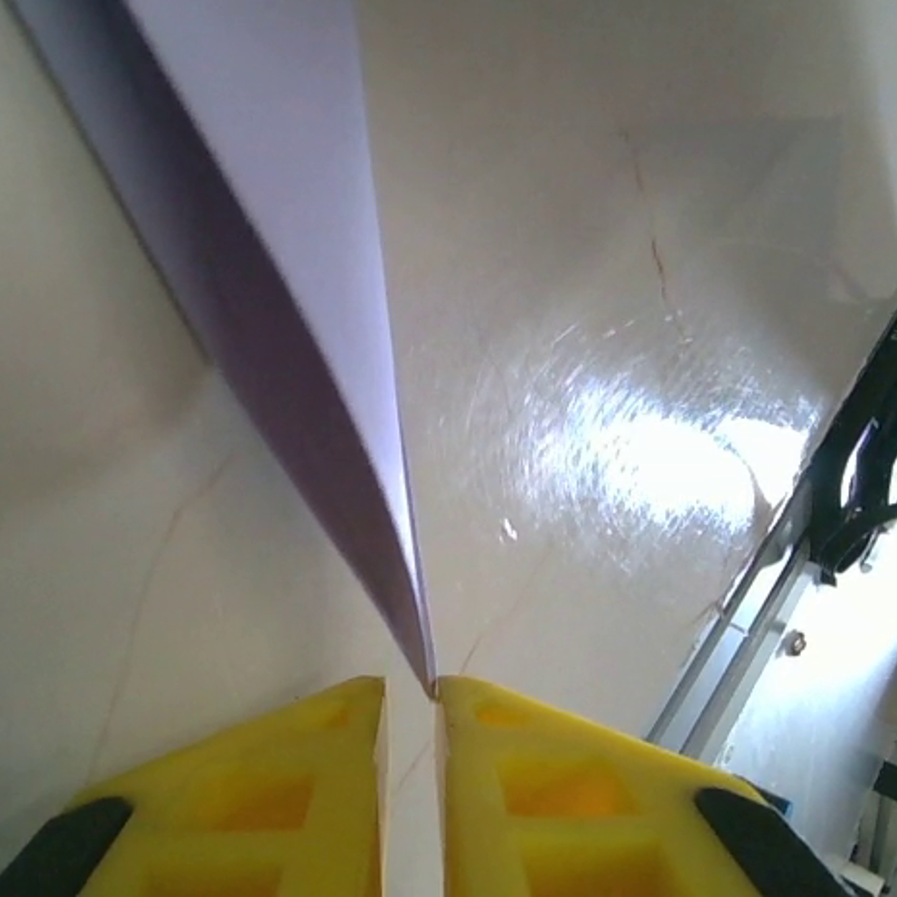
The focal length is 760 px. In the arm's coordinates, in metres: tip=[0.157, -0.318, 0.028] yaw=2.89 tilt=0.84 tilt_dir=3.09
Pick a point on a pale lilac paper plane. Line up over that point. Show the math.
Pale lilac paper plane: pixel (213, 87)
Going straight down, the gripper lands at: (334, 670)
Offset right in the image ≈ -0.017 m
Offset up in the image ≈ 0.070 m
Image right, in the arm's axes = (cos(yaw), sin(yaw)) = (cos(2.89), sin(2.89)) = (-0.969, 0.249)
Image up, in the arm's axes = (-sin(yaw), cos(yaw)) = (-0.249, -0.969)
Move = offset right * image right + offset up * image up = -0.017 * (-0.969, 0.249) + 0.070 * (-0.249, -0.969) = (-0.001, -0.072) m
Target = tip + move = (0.157, -0.318) + (-0.001, -0.072) = (0.156, -0.390) m
Length of the move = sqrt((-0.001)^2 + (-0.072)^2) = 0.072 m
Lined up already (within 0.02 m)? 0.072 >= 0.02, so no
